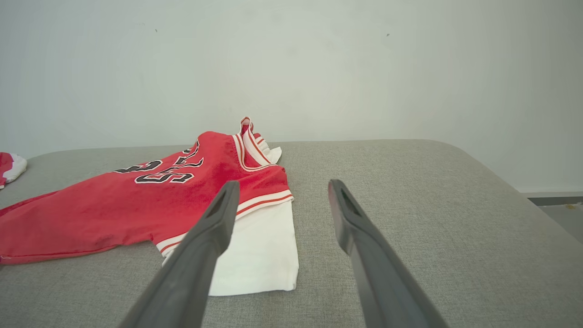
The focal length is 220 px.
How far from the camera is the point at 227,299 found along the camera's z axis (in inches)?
7.99

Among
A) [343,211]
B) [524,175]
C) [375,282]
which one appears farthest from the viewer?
[524,175]

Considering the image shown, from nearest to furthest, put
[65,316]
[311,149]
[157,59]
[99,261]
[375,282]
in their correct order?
[375,282] < [65,316] < [99,261] < [311,149] < [157,59]

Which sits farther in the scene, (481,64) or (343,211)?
(481,64)

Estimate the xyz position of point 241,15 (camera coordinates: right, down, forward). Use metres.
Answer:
(-0.122, -0.400, 0.523)

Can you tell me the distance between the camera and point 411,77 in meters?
0.576

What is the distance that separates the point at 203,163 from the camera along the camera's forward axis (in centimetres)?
30.5

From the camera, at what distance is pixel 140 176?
29.2 cm

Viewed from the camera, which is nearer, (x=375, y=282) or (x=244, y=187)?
(x=375, y=282)

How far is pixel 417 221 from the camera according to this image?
0.265m

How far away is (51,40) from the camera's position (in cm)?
55.7

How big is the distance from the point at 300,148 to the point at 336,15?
0.346m

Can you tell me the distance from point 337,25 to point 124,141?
2.388ft

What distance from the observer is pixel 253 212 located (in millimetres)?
284

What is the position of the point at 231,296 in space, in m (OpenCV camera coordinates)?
(-0.057, 0.109, 0.205)

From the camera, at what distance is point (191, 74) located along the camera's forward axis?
59.7 cm

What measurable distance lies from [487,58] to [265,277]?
745 millimetres

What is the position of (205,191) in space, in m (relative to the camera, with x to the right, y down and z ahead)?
(-0.112, 0.013, 0.282)

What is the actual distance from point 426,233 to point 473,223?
0.218 ft

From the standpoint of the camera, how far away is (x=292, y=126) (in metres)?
0.660

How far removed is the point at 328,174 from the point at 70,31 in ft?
2.562

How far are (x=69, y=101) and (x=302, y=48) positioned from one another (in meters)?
0.724

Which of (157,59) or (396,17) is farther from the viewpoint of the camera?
(157,59)
